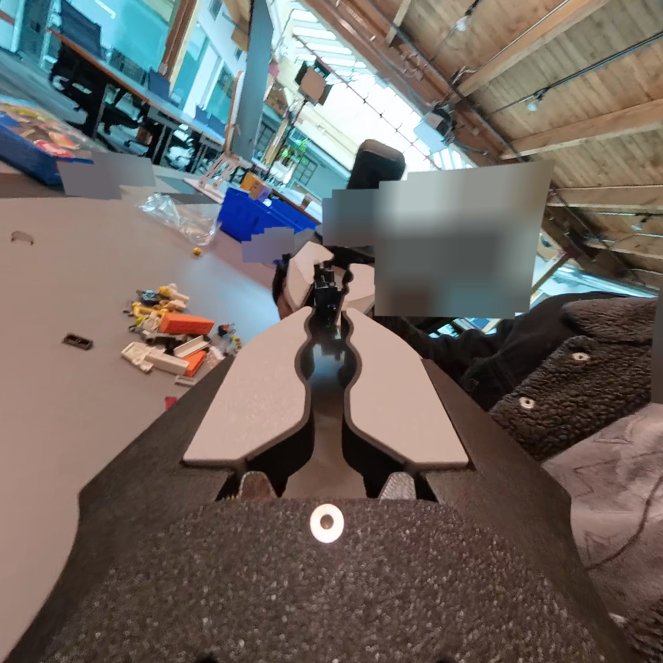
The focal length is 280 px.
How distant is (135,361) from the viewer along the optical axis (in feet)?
0.732

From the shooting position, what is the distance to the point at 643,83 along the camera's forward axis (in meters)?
2.604

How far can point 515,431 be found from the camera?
27.8cm

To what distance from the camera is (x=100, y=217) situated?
0.384 meters

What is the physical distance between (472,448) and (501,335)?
1.302 feet

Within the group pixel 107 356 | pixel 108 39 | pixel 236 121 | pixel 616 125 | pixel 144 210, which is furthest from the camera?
pixel 108 39

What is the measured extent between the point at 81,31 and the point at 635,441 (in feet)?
13.804

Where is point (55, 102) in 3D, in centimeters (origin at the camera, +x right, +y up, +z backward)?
(-333.3, 276.7, -335.4)

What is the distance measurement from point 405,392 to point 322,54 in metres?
6.825

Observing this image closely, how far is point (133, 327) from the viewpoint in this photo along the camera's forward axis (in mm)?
250

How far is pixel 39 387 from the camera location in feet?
0.562

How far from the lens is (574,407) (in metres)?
0.260

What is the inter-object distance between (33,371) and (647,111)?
181.41 inches

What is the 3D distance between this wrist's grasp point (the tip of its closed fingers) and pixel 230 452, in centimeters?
9.1

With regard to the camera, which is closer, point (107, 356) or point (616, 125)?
point (107, 356)

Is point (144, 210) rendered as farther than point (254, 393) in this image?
Yes

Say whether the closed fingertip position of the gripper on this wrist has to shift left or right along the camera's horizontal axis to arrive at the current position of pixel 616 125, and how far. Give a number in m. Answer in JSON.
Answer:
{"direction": "right", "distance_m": 2.969}

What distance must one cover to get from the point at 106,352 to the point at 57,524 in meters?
0.126

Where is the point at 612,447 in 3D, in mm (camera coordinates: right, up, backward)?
(230, -95, -228)

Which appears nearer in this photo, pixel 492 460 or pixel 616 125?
pixel 492 460

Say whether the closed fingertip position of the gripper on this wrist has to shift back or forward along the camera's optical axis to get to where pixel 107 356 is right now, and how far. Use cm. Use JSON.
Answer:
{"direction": "forward", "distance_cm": 7.2}

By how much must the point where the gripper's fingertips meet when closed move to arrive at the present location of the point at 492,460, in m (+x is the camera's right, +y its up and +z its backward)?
(0.038, -0.039, 0.080)

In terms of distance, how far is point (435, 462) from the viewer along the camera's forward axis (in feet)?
0.208

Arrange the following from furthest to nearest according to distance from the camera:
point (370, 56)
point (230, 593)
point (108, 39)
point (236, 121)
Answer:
point (108, 39) → point (370, 56) → point (236, 121) → point (230, 593)

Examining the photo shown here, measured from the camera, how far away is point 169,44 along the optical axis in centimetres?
394.0

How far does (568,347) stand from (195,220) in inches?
24.46

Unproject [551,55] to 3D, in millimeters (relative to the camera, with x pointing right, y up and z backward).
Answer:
(2306, 2888, -2910)
